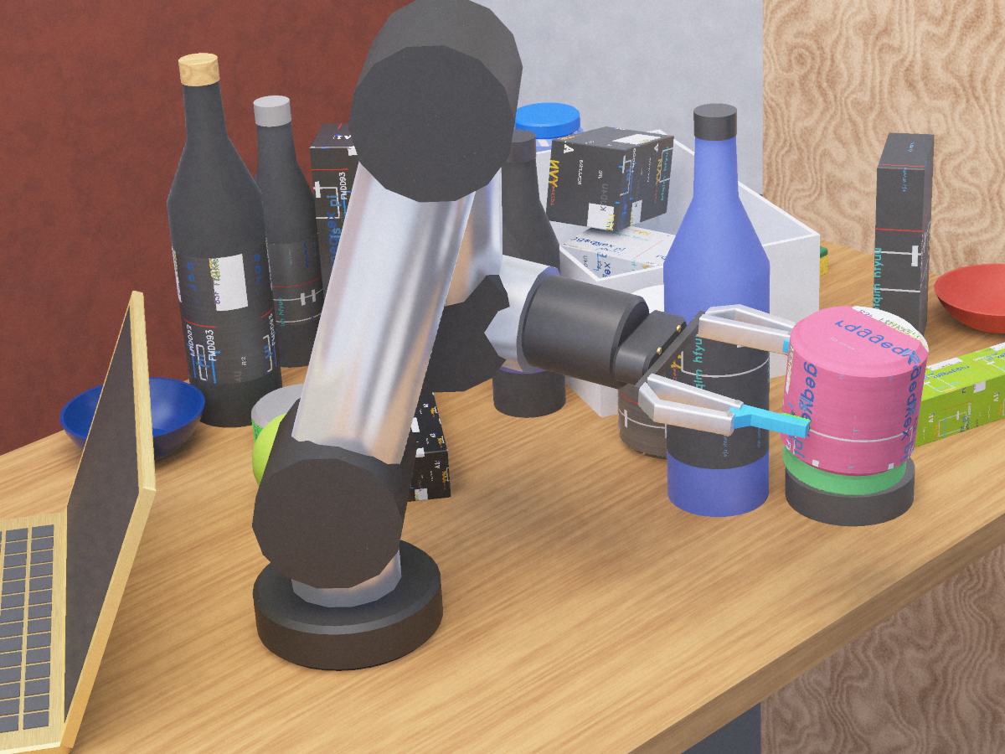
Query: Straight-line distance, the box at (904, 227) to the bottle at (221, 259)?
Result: Approximately 0.55 m
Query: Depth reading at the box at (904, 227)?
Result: Approximately 1.71 m
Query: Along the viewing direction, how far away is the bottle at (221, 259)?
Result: Approximately 1.65 m
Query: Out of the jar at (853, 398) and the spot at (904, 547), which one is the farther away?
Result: The spot at (904, 547)
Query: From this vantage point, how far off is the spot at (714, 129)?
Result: Approximately 1.44 m
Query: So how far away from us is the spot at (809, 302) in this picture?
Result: Approximately 1.73 m
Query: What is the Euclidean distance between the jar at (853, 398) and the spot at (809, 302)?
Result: Approximately 0.45 m
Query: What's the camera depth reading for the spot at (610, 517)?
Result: Approximately 1.55 m
